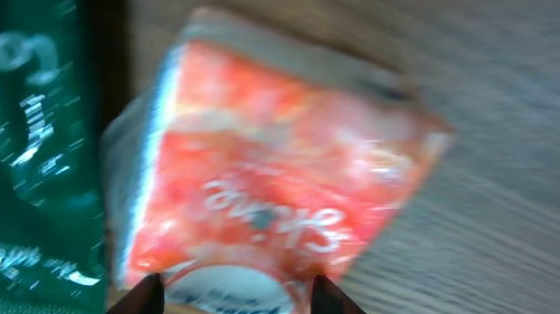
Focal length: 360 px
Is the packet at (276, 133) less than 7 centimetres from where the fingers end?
yes

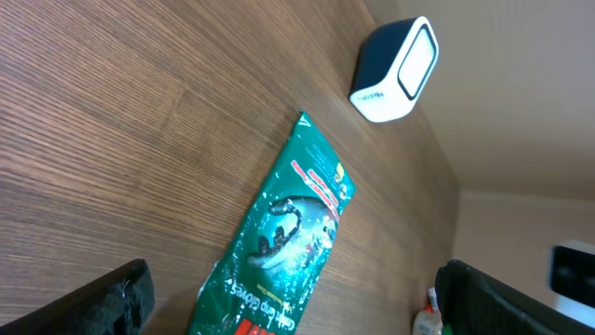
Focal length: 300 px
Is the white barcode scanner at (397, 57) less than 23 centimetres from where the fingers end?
no

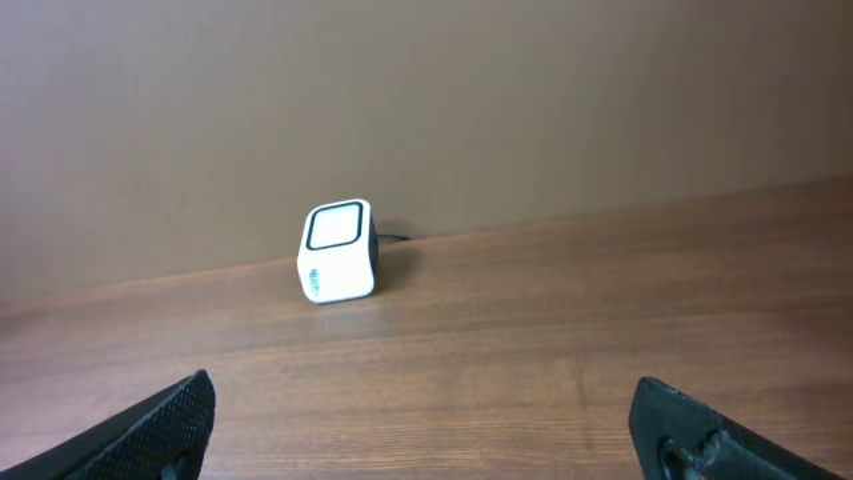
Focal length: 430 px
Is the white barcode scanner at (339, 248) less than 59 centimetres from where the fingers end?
yes

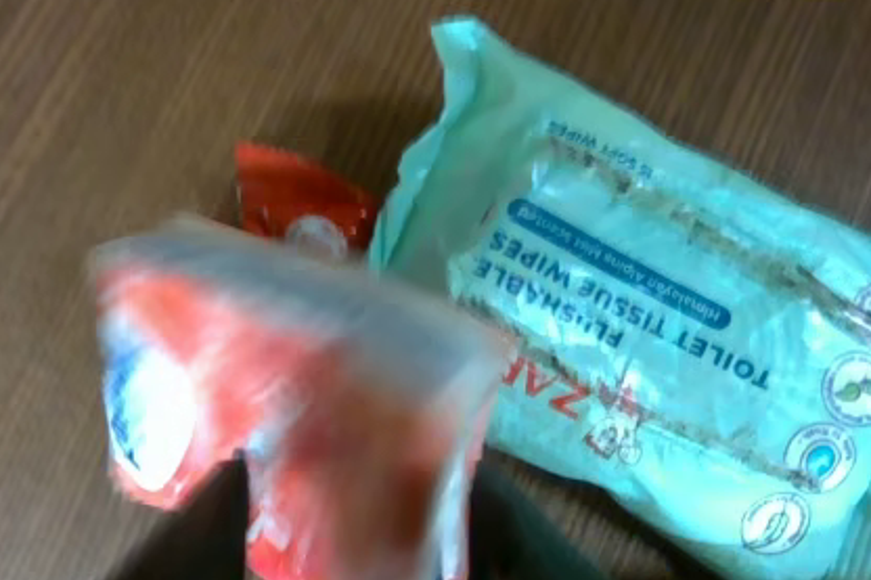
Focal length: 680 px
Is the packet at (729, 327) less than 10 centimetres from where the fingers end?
yes

